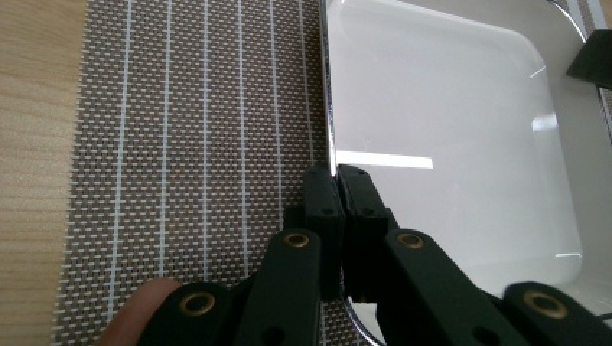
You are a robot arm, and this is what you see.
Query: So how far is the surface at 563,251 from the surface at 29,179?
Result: Somewhere around 21 cm.
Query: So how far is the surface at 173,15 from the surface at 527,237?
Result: Somewhere around 18 cm.
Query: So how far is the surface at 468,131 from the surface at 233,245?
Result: Somewhere around 12 cm.
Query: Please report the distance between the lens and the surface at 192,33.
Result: The camera is 11 cm from the surface at 192,33.
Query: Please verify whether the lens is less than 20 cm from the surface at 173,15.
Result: yes
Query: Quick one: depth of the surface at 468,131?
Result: About 15 cm from the camera.
